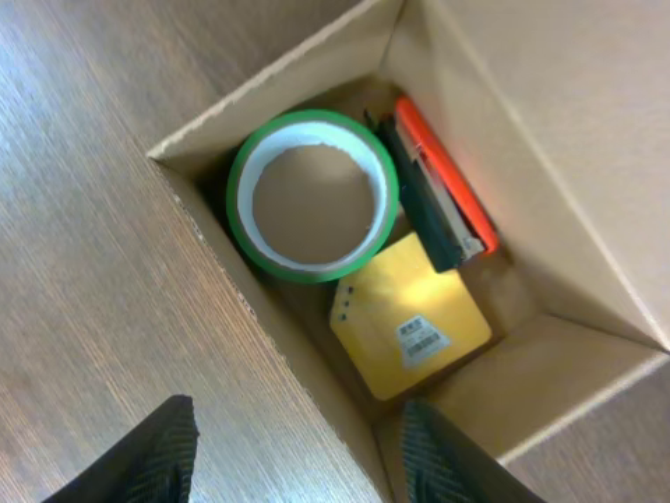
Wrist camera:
How far to the left or right of where the gripper is pointing is the yellow notepad in centimetres? Tell me briefly. Answer: Close to 6.4 cm to the right.
how far is the green tape roll away from the gripper tips
Measure in centimetres. Tell me briefly. Answer: Distance is 20.4 cm.
How far from the camera would you say the yellow notepad is in centimetres? Tell me briefly. Answer: 26.8 cm from the camera.
